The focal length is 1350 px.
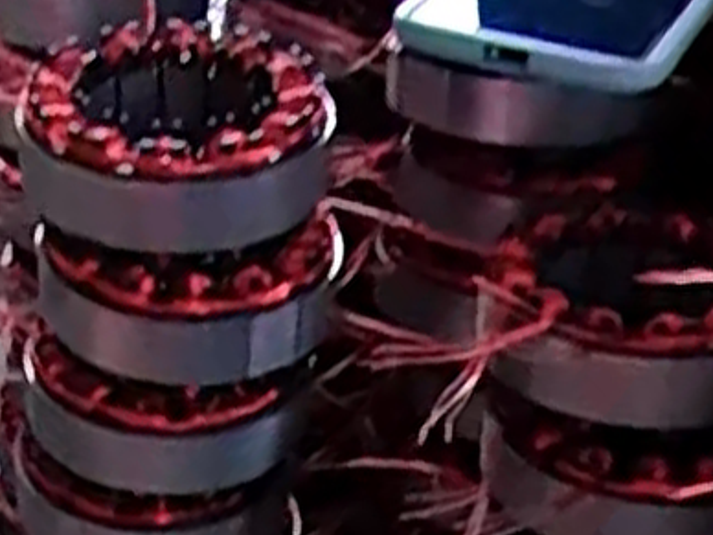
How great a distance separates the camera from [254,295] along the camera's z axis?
366mm

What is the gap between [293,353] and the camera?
0.381 meters

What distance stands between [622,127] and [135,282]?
6.45 inches

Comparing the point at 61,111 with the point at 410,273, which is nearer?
the point at 61,111

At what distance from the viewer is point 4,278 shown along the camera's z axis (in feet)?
1.730

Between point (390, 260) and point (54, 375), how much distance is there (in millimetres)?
136

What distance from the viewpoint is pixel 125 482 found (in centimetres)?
39.0

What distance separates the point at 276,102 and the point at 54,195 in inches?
2.60

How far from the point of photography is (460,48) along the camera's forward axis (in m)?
0.399

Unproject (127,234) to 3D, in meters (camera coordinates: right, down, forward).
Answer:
(-0.061, -0.009, 0.356)

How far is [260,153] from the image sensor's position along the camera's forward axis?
0.354m

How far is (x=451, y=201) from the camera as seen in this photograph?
0.458m

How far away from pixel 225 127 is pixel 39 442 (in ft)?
0.390

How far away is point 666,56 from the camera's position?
0.397m

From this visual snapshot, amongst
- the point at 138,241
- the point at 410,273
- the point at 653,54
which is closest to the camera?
the point at 138,241

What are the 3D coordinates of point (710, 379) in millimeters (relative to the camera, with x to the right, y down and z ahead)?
(96, 30, 372)

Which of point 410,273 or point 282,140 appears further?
point 410,273

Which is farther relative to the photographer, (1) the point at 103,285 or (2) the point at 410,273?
(2) the point at 410,273

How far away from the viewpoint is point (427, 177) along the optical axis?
46.3 centimetres

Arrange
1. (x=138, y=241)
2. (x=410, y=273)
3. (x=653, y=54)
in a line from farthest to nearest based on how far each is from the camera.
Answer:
(x=410, y=273) → (x=653, y=54) → (x=138, y=241)

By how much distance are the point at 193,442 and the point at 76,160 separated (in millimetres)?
90

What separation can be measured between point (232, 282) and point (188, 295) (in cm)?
1.3

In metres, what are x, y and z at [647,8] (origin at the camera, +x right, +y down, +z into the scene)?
(0.090, -0.080, 0.424)
